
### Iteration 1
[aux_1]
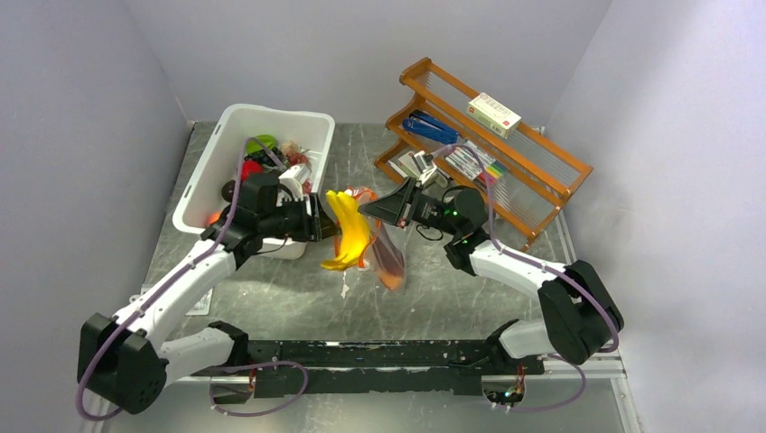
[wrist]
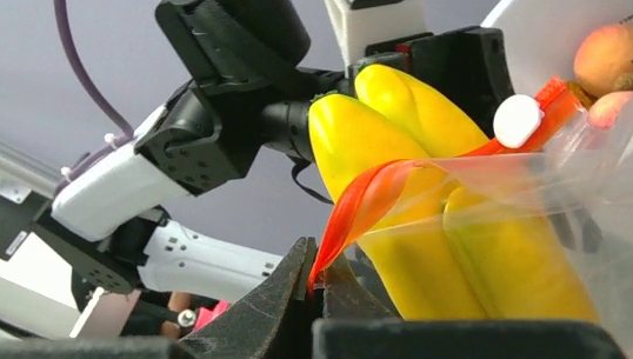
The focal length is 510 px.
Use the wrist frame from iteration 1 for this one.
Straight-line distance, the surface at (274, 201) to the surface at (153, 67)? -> About 26.9 cm.

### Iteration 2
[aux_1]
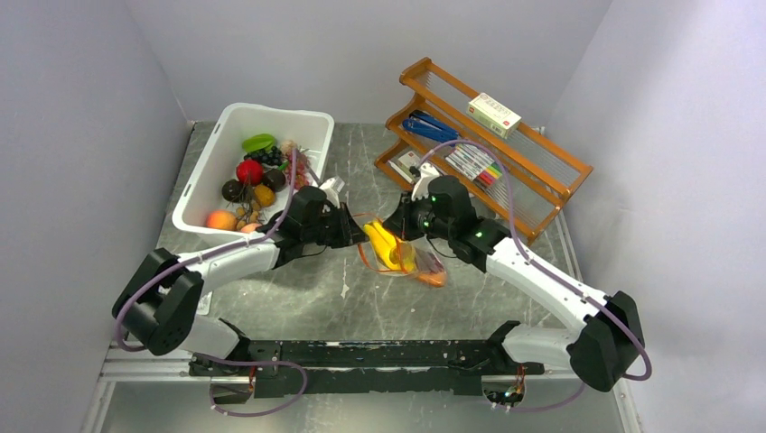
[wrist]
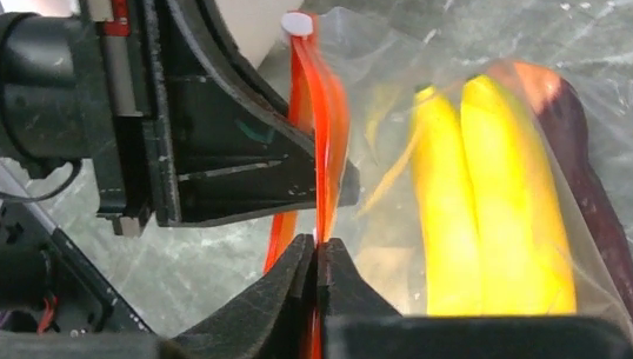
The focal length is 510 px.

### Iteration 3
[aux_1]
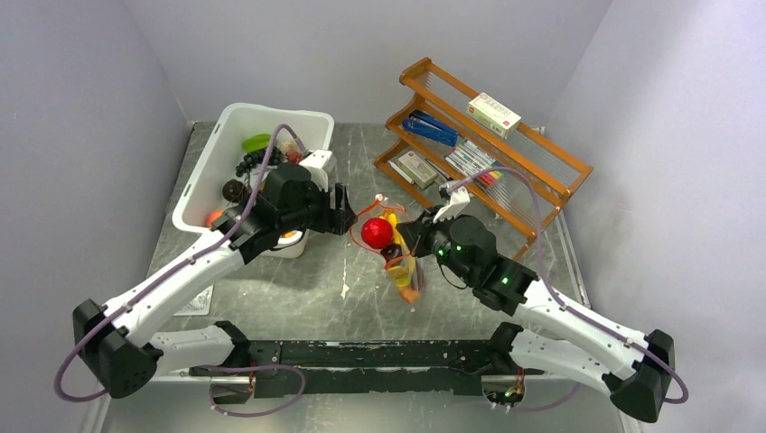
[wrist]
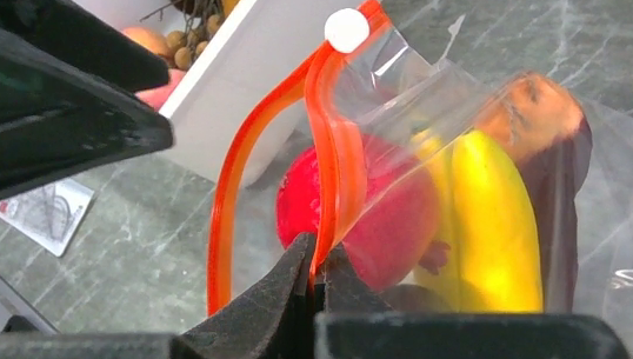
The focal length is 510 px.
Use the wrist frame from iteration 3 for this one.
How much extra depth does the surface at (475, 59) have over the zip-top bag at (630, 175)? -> About 9.4 cm.
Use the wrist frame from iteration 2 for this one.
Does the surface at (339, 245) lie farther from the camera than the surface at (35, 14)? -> No.
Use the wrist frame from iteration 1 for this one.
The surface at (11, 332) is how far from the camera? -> About 349.1 cm.
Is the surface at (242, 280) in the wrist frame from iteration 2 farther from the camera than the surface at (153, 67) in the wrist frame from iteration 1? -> No.
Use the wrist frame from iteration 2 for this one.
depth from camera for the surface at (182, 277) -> About 42.4 cm.
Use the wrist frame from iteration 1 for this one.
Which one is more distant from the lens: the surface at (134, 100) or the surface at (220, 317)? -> The surface at (134, 100).
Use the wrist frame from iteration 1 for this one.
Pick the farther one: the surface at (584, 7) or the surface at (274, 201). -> The surface at (274, 201).
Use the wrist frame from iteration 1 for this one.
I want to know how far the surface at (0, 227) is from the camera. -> About 94.5 cm.
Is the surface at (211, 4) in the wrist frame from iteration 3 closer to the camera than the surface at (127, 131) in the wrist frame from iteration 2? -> No.
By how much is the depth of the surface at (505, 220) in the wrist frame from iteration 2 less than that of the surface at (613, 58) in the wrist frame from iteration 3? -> 14.2 cm.
